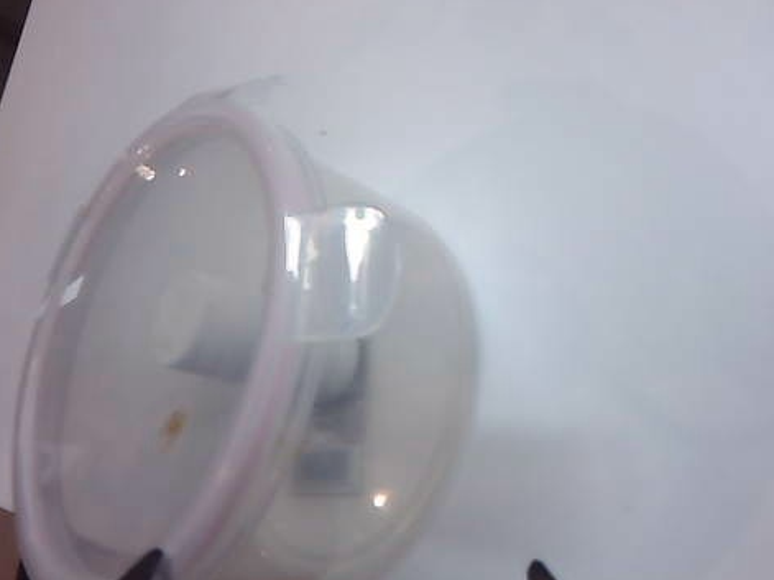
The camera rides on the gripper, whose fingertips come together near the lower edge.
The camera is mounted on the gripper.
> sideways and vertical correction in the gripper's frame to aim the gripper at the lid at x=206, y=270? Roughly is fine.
62 millimetres to the left and 46 millimetres down
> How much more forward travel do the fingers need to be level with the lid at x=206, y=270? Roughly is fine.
143 millimetres
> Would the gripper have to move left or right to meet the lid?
left
